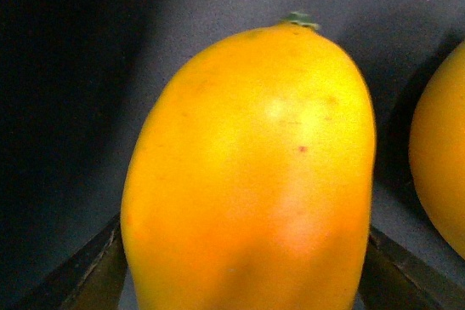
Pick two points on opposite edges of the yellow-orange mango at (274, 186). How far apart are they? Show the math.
Actual size ≈ 5.6 cm
Opposite edges: (125, 186), (371, 186)
Size in the image = 371 − 125 = 246 px
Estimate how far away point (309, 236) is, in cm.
6.6
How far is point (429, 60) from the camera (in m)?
0.107
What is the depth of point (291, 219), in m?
0.065
